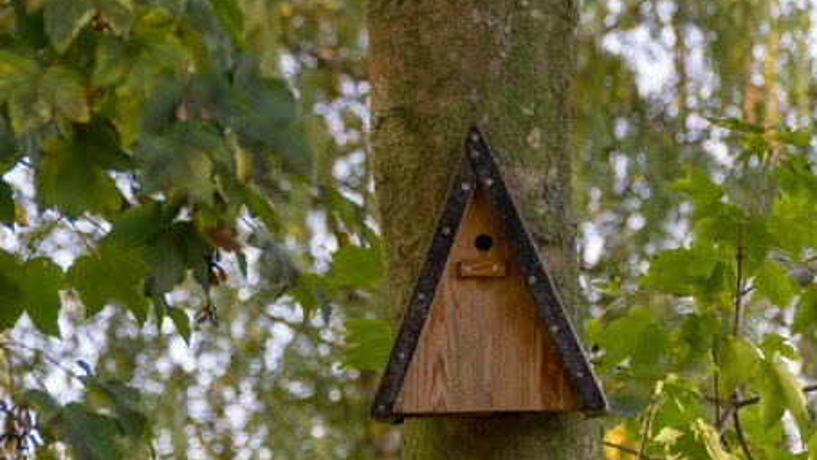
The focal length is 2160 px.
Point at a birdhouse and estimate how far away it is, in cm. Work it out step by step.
Pixel: (484, 314)
Opposite edges: (473, 127), (487, 412)
Size in the image = sqrt((487 - 473)**2 + (412 - 127)**2) = 285 px
Actual size ~ 29.9 cm
Depth = focal length * actual size / size in the image = 2160 * 29.9 / 285 = 226.6 cm
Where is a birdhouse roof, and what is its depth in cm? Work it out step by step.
Pixel: (527, 267)
Opposite edges: (469, 130), (578, 408)
Size in the image = sqrt((578 - 469)**2 + (408 - 130)**2) = 299 px
Actual size ~ 31.3 cm
Depth = focal length * actual size / size in the image = 2160 * 31.3 / 299 = 226.1 cm
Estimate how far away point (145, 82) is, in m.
1.78
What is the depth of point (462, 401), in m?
2.23
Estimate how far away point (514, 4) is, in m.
2.36
